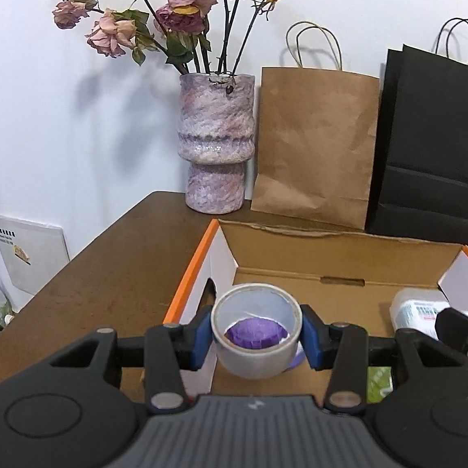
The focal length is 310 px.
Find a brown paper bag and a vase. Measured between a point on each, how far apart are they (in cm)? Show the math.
Brown paper bag: pixel (317, 118), depth ~ 48.9 cm
Vase: pixel (218, 124), depth ~ 45.5 cm
Offset in the image plane ~ 16.7 cm
Depth offset = 48.9 - 45.5 = 3.4 cm
Total distance = sqrt(offset in the image plane**2 + depth offset**2) = sqrt(16.7**2 + 3.4**2) = 17.0 cm
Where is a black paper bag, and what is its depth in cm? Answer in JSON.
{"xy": [449, 118], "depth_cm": 39.9}
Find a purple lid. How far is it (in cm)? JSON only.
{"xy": [254, 332], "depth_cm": 14.7}
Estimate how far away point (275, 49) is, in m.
0.495
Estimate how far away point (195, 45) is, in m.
0.400
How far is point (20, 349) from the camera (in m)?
0.232
